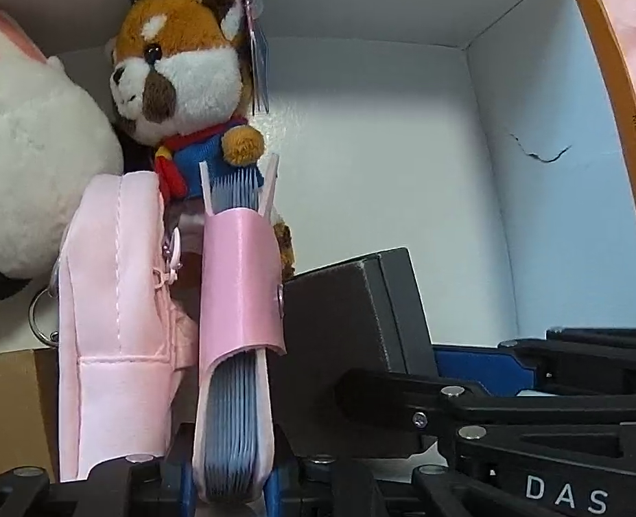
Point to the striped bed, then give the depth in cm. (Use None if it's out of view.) None
